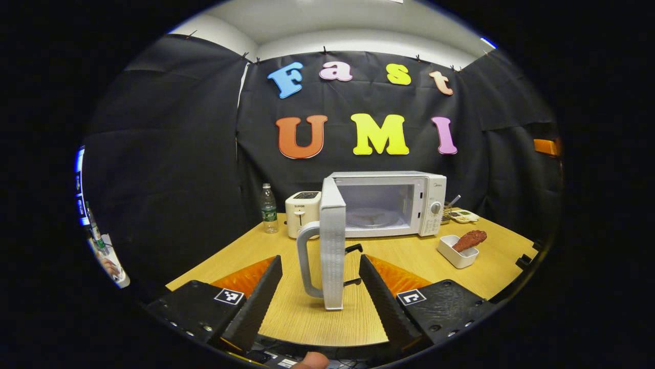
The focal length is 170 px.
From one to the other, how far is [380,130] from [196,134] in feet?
3.302

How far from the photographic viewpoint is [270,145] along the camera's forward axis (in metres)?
0.889

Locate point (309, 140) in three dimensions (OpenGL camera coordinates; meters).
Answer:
(-0.088, 0.295, -0.894)

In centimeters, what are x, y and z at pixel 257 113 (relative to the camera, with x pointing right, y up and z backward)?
(-42.2, 51.9, -86.4)

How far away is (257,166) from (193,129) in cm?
46.2

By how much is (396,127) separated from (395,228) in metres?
0.681

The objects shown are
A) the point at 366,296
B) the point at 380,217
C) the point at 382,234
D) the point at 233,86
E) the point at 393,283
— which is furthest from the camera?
the point at 233,86

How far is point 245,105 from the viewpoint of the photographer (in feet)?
2.762

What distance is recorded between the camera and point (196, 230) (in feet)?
1.981

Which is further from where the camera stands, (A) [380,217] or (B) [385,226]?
(A) [380,217]

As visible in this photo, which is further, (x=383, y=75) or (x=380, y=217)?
(x=383, y=75)

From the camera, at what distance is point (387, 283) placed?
0.302ft

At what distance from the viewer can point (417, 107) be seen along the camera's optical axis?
2.598 feet

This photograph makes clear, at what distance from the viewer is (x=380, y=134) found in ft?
2.823

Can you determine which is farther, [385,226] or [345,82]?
[345,82]

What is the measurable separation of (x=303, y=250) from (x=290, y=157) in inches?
30.78

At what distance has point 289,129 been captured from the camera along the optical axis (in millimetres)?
889

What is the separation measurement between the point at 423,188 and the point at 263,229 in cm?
62.6

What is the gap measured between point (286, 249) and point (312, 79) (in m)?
1.089

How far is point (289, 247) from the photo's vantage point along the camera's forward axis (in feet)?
1.579

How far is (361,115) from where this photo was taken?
863mm

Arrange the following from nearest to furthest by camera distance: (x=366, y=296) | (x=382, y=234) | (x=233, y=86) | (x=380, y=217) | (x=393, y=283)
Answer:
1. (x=393, y=283)
2. (x=366, y=296)
3. (x=382, y=234)
4. (x=380, y=217)
5. (x=233, y=86)

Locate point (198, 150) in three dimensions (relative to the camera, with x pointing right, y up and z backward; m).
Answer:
(-0.631, 0.204, -0.622)
